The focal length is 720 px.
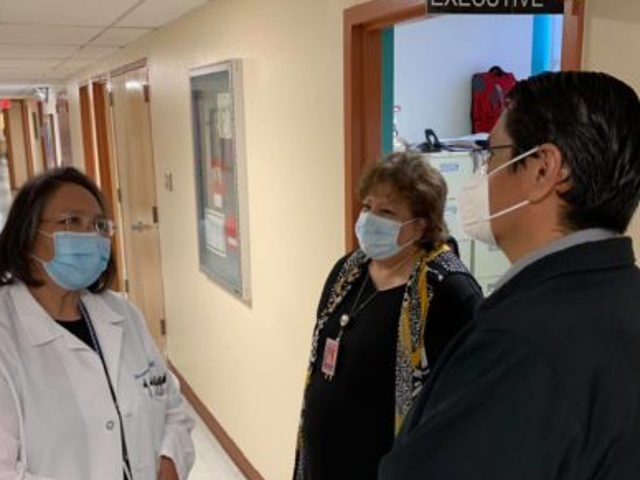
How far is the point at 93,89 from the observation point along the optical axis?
22.7ft

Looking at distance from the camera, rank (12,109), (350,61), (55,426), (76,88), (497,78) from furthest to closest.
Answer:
(12,109) > (76,88) > (497,78) > (350,61) > (55,426)

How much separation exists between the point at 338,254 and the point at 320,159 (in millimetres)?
361

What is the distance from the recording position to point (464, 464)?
83cm

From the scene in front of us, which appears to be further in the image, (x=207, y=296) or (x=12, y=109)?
(x=12, y=109)

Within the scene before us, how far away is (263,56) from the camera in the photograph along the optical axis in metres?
3.04

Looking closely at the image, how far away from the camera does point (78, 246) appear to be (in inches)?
61.0

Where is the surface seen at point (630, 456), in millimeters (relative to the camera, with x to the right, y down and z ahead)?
(369, 257, 840)

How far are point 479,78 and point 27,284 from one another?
2.94 meters

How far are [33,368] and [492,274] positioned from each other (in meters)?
2.13

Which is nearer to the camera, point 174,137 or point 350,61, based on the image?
point 350,61

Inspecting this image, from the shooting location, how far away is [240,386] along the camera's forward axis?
363cm

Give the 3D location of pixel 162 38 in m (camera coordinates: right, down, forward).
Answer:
(-0.98, -1.25, 4.55)

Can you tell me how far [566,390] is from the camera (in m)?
0.81

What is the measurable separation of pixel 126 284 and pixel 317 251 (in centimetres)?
440

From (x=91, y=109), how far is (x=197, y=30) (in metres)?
3.56

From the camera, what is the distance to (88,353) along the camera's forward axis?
58.7 inches

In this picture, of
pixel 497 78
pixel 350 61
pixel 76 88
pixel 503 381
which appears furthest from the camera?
pixel 76 88

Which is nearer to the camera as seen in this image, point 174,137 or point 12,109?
point 174,137

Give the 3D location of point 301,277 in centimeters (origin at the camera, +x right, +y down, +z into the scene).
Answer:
(-8, 15, 284)

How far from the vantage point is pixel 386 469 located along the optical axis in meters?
0.91

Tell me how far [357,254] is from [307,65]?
0.96m

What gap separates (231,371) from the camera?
148 inches
